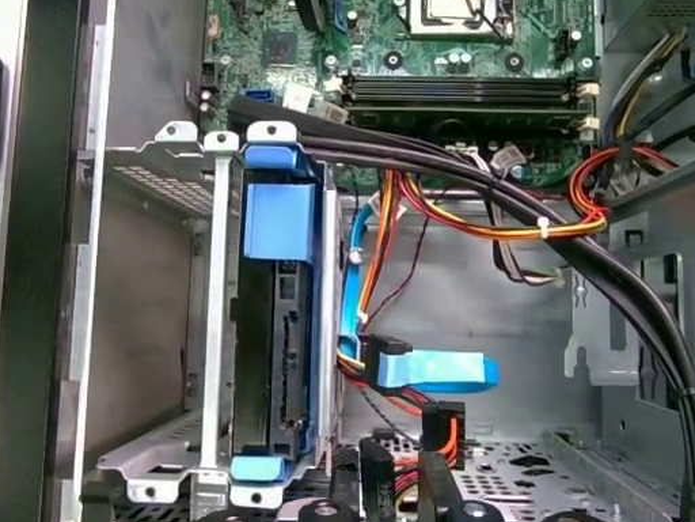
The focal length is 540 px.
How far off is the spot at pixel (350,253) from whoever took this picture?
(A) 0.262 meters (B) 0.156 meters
A
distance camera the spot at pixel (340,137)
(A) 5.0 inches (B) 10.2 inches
B
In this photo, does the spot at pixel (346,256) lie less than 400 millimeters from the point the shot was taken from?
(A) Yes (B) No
A
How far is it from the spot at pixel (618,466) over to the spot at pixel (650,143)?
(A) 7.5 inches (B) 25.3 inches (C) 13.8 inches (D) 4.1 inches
A
